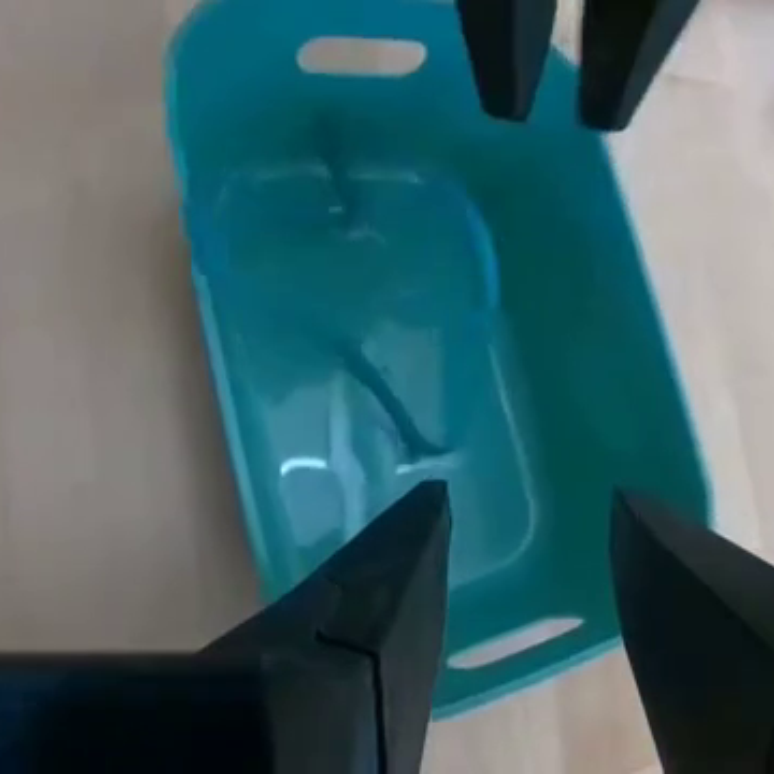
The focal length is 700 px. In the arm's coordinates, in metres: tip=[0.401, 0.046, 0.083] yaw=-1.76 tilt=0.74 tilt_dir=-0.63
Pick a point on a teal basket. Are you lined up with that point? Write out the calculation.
Teal basket: at (431, 312)
Going straight down, the gripper lands at: (383, 552)
Error right in the image ≈ 0.011 m
Error up in the image ≈ 0.071 m
Image right, in the arm's axes = (cos(yaw), sin(yaw)) = (cos(-1.76), sin(-1.76)) = (-0.188, -0.982)
Image up, in the arm's axes = (-sin(yaw), cos(yaw)) = (0.982, -0.188)
Move = error right · image right + error up · image up = 0.011 · (-0.188, -0.982) + 0.071 · (0.982, -0.188) = (0.068, -0.024) m
New position = tip + move = (0.401, 0.046) + (0.068, -0.024) = (0.469, 0.022) m
Length of the move = √(0.068² + (-0.024)²) = 0.072 m
Lined up (within 0.02 m)? 0.072 ≥ 0.02, so no
